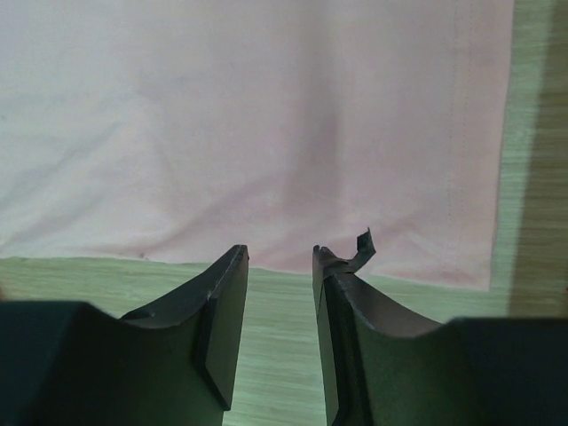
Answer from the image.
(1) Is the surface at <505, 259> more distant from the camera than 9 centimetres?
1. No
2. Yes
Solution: 2
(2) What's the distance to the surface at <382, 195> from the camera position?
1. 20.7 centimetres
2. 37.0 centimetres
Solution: 1
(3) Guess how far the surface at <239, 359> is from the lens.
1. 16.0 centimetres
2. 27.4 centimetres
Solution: 2
